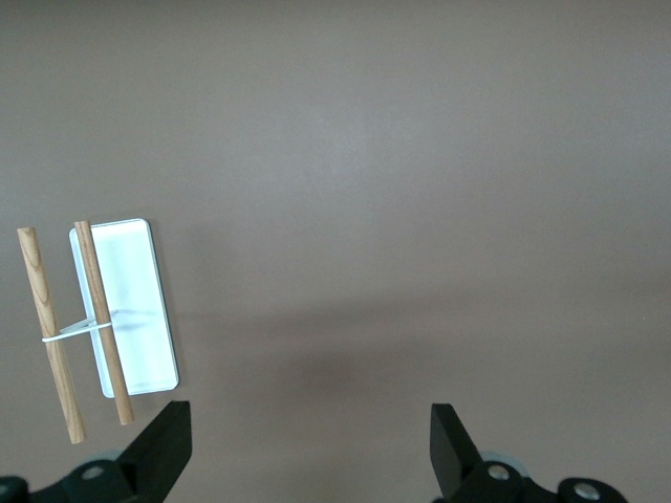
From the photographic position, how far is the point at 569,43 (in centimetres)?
51.7

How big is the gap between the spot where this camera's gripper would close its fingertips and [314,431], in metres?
0.45

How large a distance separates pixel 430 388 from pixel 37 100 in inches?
25.76

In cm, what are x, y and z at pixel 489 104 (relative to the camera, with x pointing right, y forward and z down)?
(19.5, 52.6, -19.8)

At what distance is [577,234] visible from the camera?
1.780ft

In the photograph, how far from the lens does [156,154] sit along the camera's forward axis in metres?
0.54

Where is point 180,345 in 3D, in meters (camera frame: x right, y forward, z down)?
(-0.219, 0.562, 0.124)

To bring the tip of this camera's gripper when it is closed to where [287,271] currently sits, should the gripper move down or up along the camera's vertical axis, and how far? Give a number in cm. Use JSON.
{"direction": "up", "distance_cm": 4.1}

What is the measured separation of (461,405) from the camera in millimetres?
569

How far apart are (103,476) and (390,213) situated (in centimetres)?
47.2

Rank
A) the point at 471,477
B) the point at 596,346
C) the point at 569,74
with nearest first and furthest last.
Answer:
the point at 471,477, the point at 569,74, the point at 596,346

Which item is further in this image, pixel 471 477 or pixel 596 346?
pixel 596 346

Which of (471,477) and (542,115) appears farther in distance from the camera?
(542,115)

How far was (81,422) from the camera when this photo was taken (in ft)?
1.46

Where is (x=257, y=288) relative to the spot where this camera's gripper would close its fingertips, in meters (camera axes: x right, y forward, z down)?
(-0.100, 0.389, -0.018)

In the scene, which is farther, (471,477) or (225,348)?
(225,348)

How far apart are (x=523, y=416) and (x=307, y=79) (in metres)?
0.55

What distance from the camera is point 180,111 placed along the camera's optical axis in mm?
529

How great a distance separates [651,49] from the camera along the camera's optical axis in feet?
1.69

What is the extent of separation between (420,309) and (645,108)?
392 millimetres

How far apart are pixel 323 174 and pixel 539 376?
1.343ft

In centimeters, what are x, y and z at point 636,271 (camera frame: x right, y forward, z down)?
(40.5, 54.7, 2.2)

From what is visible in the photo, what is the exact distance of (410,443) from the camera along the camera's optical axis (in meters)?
0.58

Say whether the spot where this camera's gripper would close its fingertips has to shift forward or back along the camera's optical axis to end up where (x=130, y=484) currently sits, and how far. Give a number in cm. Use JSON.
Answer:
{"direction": "back", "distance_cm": 5.6}

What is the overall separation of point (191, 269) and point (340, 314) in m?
0.21

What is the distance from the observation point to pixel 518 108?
0.53 meters

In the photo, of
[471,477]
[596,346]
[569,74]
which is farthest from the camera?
[596,346]
